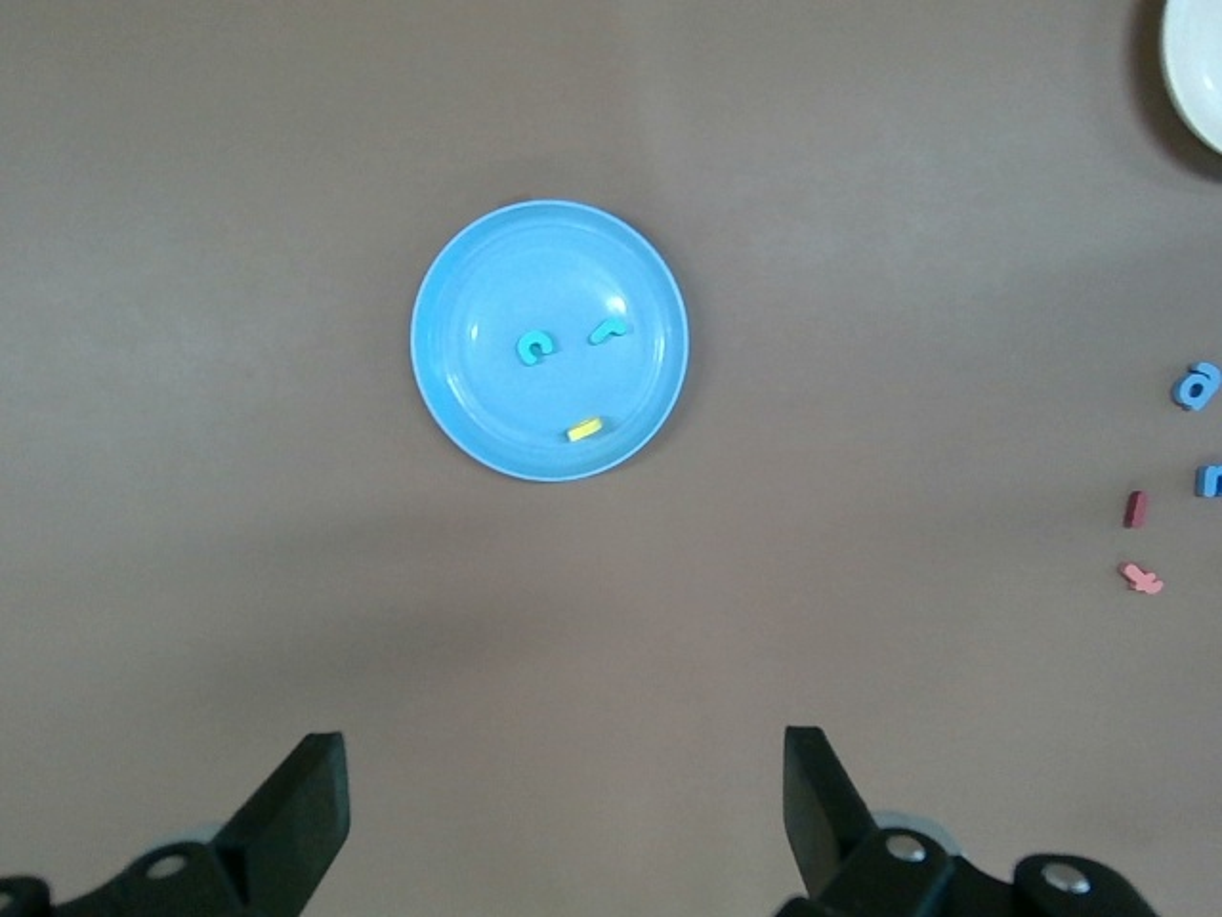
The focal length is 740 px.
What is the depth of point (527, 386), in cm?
54.8
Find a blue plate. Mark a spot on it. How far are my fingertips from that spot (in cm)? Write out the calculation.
Where the fingertips would meet: pixel (570, 746), depth ≈ 16.4 cm
Blue plate: pixel (468, 375), depth ≈ 54.4 cm
Forward = object depth - fingertip depth = 54.4 - 16.4 = 38.0 cm
Right of the fingertips ≈ -9.9 cm
Down from the fingertips ≈ -12.9 cm
Distance = √(forward² + right² + down²) = √(38.0² + (-9.9)² + (-12.9)²) = 41.3 cm
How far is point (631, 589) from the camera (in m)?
0.579
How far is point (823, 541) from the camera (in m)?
0.574
